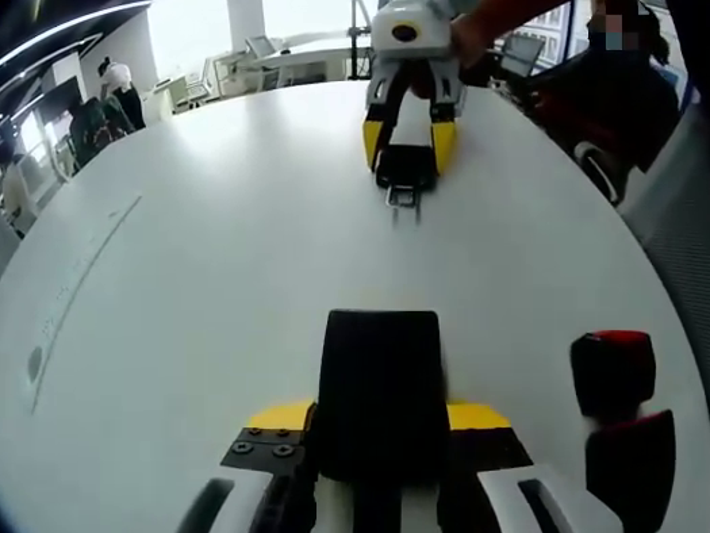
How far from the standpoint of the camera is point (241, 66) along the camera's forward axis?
3039 millimetres

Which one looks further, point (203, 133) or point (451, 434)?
point (203, 133)

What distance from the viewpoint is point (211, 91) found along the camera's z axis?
10.620ft

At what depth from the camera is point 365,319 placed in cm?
11.6

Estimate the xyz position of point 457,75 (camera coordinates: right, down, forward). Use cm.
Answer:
(9.9, -19.0, 22.3)

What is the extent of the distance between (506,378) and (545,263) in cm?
9.6

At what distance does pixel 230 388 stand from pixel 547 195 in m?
0.298

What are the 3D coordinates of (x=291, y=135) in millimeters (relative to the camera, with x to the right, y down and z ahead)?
(-85, -169, 338)

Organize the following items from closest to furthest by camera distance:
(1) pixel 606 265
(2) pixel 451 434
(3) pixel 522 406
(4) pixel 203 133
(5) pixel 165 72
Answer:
1. (2) pixel 451 434
2. (3) pixel 522 406
3. (1) pixel 606 265
4. (4) pixel 203 133
5. (5) pixel 165 72

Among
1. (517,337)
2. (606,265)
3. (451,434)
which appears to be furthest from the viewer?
(606,265)

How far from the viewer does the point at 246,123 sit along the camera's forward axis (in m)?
0.404

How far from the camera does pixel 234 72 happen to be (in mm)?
3097

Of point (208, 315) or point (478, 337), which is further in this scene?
point (208, 315)

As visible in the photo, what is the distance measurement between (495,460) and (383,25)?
1.030 feet

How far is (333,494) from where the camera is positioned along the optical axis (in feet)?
0.315

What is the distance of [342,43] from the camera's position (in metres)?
1.671

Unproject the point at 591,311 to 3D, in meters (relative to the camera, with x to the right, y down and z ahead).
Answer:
(0.156, 0.031, 0.140)

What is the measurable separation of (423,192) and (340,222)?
77 millimetres

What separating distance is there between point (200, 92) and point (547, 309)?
4.671 meters

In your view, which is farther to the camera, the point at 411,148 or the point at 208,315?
the point at 411,148

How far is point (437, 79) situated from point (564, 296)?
0.748 feet

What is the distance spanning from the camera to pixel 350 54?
1.443 meters

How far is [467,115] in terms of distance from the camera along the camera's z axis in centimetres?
36.5
